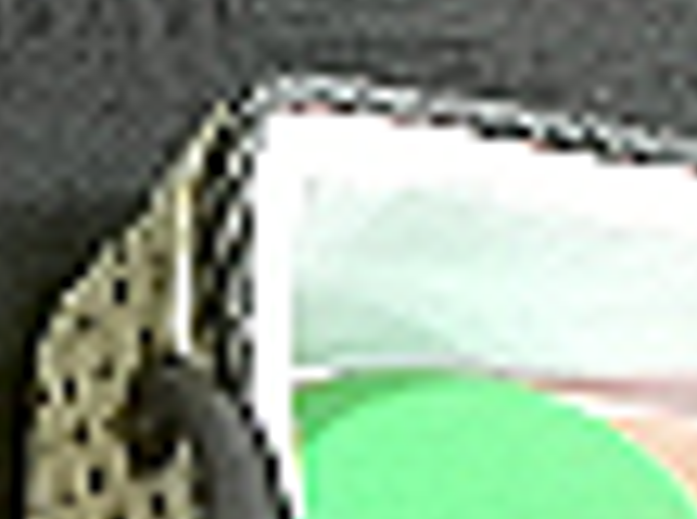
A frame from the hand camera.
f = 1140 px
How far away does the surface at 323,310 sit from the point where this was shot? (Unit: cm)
36.1

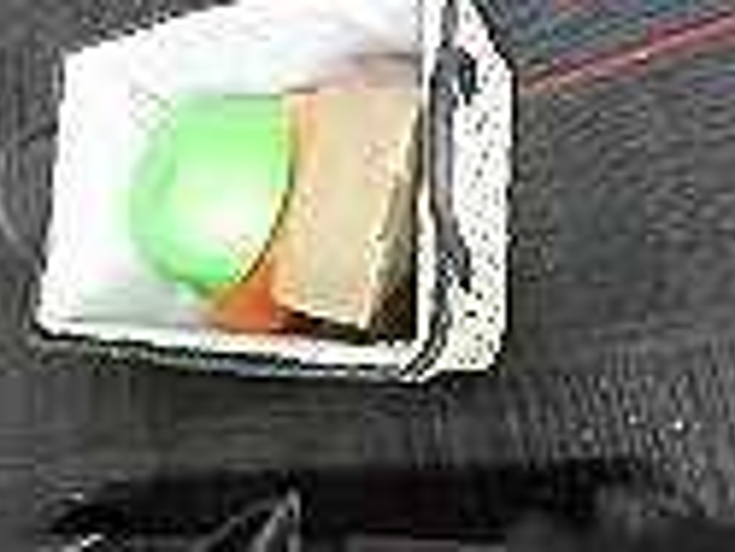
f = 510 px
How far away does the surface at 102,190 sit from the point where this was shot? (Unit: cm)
50.8

